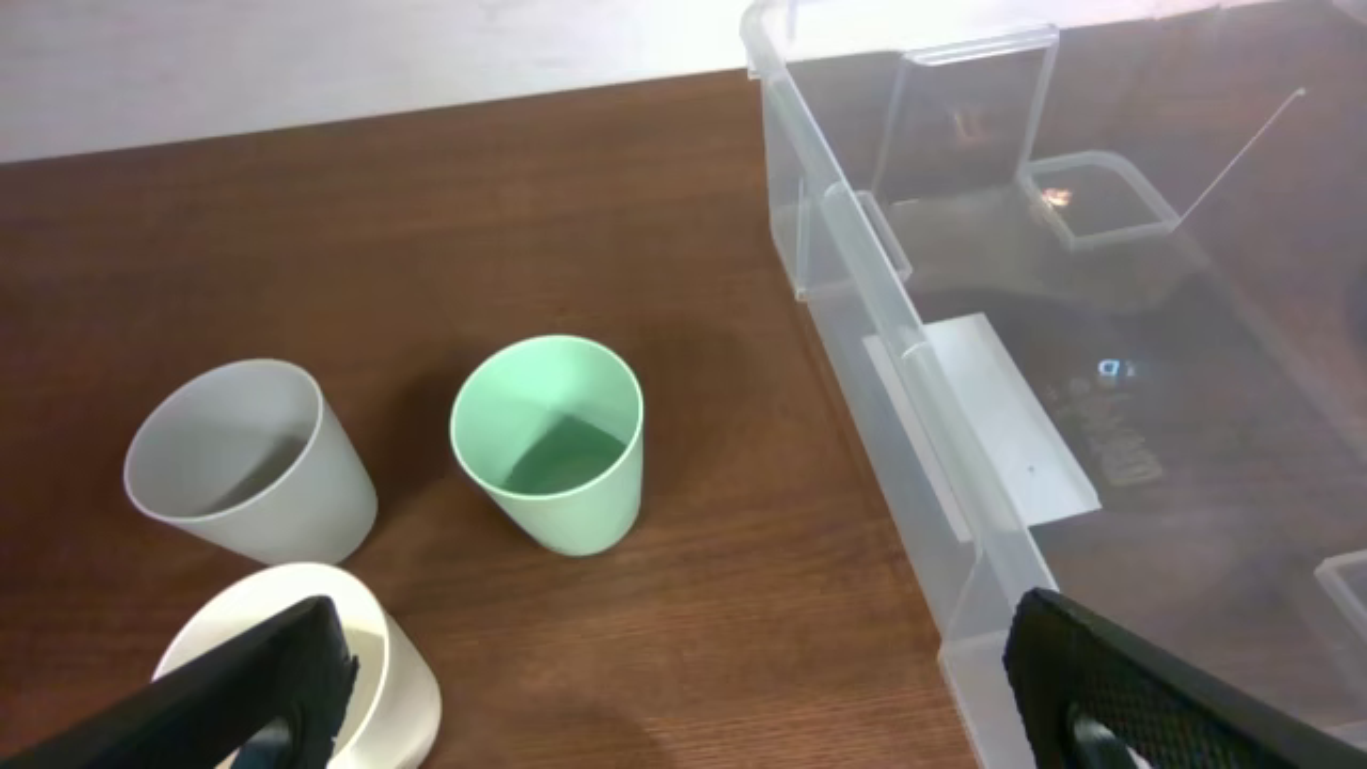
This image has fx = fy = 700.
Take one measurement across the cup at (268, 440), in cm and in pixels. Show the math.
Actual size ≈ 7.7 cm
Opposite edges: (227, 545), (298, 367)
Size in the image = √((298 - 227)² + (545 - 367)²) = 192 px
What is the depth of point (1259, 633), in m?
0.29
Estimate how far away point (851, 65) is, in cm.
38.1
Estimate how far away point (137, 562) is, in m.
0.34
